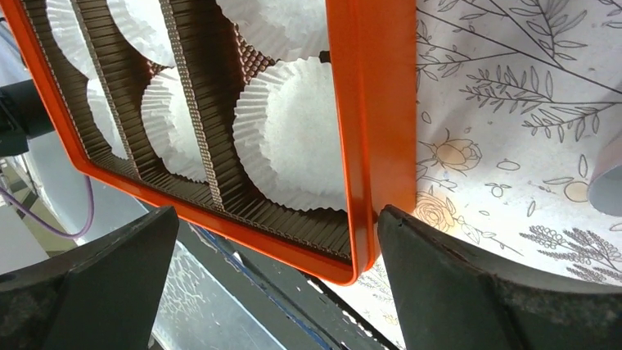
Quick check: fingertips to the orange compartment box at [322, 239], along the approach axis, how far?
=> 0.7 cm
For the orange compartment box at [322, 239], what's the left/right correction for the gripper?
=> 2.3 cm to the right
